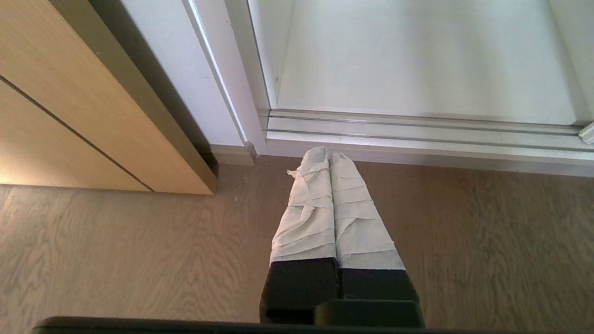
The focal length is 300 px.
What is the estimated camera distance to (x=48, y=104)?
417 mm

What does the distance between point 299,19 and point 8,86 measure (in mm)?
701

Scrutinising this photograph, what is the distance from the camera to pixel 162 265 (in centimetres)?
66.7

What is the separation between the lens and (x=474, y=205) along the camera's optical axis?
70.0 centimetres

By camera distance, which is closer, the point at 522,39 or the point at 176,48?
the point at 176,48

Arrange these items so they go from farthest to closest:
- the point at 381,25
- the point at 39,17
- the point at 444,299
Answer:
the point at 381,25 > the point at 444,299 > the point at 39,17

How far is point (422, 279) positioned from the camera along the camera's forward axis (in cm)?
63.8

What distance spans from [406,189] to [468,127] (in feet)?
0.669

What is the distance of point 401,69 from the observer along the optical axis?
2.574 feet

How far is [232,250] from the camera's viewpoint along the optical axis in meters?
0.673

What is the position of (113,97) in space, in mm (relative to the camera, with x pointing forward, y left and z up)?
(389, 242, 96)

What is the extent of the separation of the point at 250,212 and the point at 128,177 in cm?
27.4

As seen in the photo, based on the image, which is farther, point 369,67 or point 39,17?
point 369,67

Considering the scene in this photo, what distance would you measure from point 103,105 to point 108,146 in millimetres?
141

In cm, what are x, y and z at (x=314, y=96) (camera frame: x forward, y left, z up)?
(76.2, -3.8, 18.9)

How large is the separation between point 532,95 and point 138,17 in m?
0.853

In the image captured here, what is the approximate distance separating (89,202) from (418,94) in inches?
33.94

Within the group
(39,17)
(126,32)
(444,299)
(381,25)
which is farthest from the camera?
(381,25)

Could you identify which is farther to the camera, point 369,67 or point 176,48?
point 369,67

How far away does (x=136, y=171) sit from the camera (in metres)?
0.613

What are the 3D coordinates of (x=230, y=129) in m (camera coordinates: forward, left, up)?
(0.644, 0.146, 0.088)

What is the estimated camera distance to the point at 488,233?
2.206 feet

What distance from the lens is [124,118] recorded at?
43.4 centimetres
